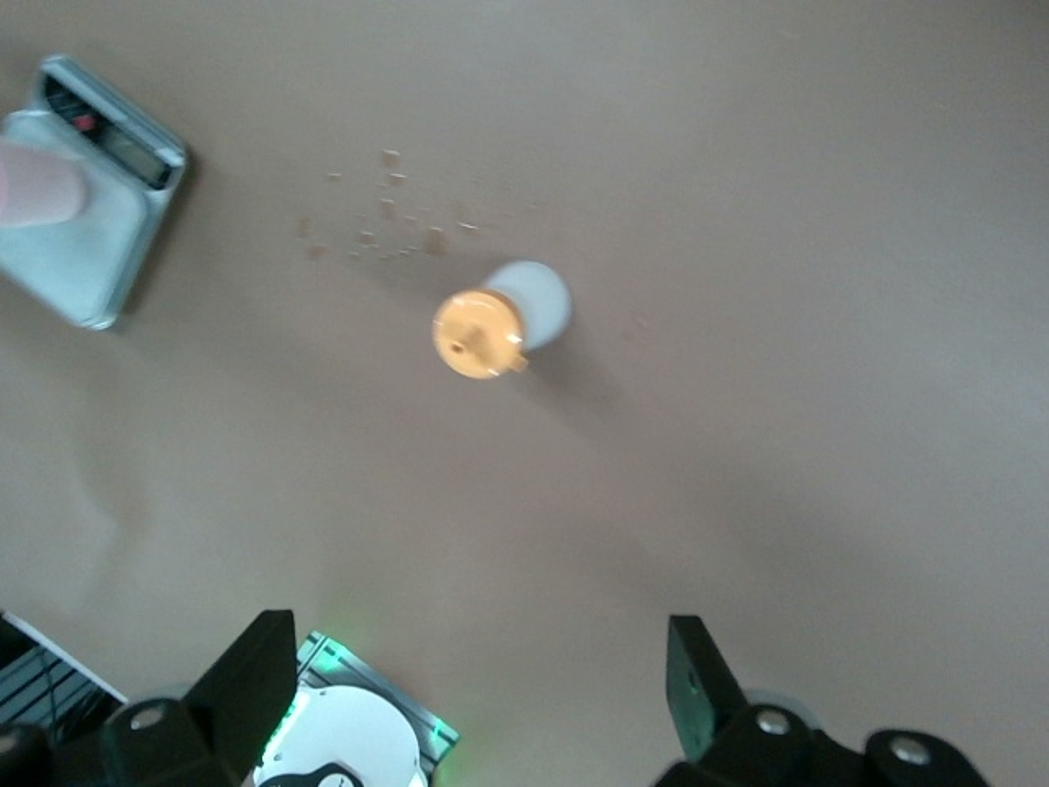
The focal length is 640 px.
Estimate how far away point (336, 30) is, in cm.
50.9
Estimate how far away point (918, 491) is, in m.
0.515
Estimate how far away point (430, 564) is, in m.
0.625
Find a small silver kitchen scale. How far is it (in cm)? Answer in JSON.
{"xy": [77, 263], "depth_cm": 57.2}
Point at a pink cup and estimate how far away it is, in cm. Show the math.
Location: (41, 184)
Edge pixels: (43, 151), (43, 223)
Apparent span = 223 - 151 = 72 px
True span ≈ 5.8 cm
Depth = focal length * true span / apparent span = 640 * 5.8 / 72 = 51.6 cm
